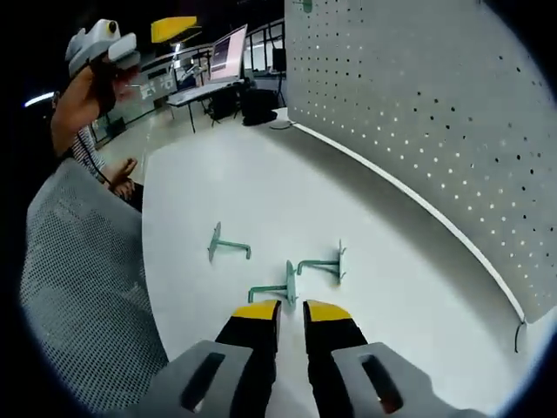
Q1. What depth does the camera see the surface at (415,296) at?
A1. 13.8cm.

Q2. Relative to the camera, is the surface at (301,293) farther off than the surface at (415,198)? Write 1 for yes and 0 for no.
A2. 0

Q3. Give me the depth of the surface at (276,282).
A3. 16.2cm.

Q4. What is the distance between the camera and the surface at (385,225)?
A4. 20.4cm.

